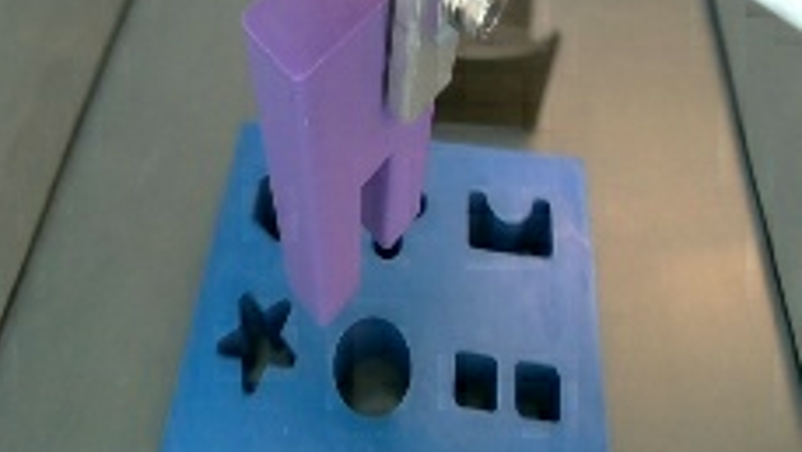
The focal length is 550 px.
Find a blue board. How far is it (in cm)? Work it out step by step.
Location: (481, 436)
Endpoints: (183, 366), (600, 366)
Apparent size = 600 - 183 = 417 px
True size ≈ 22.7 cm
Depth = focal length * true size / apparent size = 550 * 22.7 / 417 = 29.9 cm
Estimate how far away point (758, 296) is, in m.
0.354
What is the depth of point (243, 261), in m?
0.333
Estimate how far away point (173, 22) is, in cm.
50.2
